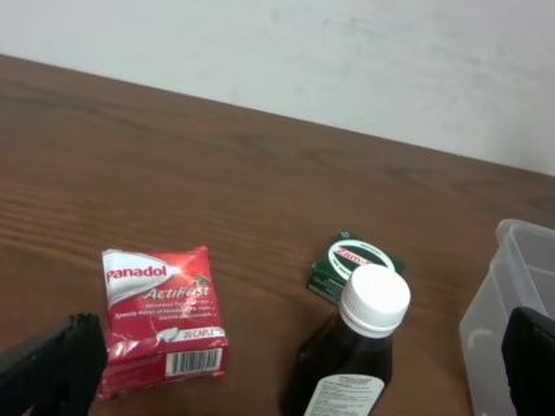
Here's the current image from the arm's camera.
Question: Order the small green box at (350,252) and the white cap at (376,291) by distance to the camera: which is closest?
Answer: The white cap.

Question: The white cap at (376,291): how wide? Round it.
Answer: 3 centimeters.

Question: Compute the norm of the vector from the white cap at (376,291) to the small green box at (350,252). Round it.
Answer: 15 centimeters.

